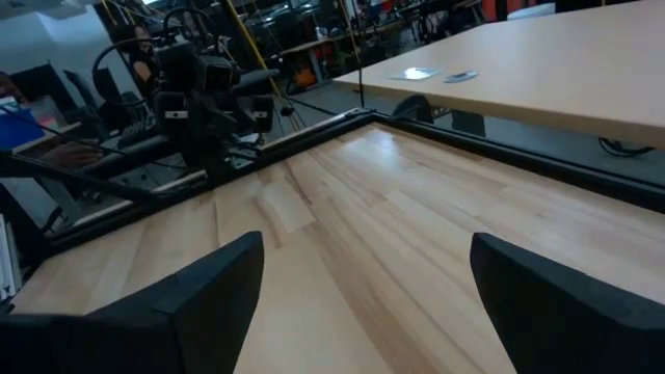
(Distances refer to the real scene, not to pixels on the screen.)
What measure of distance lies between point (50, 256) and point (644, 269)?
86.4 centimetres

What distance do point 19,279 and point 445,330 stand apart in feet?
2.238

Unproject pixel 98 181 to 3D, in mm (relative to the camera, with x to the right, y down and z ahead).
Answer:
(-453, -15, 638)

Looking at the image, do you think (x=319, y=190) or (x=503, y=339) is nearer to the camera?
(x=503, y=339)

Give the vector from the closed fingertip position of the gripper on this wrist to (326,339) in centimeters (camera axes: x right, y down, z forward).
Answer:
(-1.8, 10.6, 17.2)

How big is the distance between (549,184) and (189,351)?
41.3 cm

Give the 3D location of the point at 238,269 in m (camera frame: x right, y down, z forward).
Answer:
(-0.025, 0.020, 0.086)

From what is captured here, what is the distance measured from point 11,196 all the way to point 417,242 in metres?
0.695

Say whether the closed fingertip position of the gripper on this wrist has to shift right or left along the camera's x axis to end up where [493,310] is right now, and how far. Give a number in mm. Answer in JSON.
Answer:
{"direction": "right", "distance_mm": 34}

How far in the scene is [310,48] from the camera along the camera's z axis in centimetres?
561.1

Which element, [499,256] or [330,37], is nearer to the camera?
[499,256]

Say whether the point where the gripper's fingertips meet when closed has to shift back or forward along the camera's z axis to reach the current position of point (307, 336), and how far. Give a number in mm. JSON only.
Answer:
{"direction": "forward", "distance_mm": 181}

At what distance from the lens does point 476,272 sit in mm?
106

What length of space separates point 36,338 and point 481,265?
10.0 centimetres

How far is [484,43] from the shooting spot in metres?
1.045

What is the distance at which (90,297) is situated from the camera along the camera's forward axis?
456 mm

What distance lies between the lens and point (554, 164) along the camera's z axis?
0.384 metres

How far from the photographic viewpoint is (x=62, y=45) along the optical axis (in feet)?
14.052

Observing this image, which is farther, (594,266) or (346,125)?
(346,125)

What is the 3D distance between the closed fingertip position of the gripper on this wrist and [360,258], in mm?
259

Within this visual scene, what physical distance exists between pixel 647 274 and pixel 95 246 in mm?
762

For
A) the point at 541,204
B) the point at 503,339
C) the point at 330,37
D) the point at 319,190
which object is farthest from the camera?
the point at 330,37

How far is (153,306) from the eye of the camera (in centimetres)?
6.1

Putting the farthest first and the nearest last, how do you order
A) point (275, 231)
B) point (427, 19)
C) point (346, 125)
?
point (427, 19)
point (346, 125)
point (275, 231)

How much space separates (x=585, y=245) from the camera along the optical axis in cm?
28.6

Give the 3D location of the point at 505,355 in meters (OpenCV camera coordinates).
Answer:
(0.114, 0.112, 0.226)

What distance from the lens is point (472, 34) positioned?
1276 mm
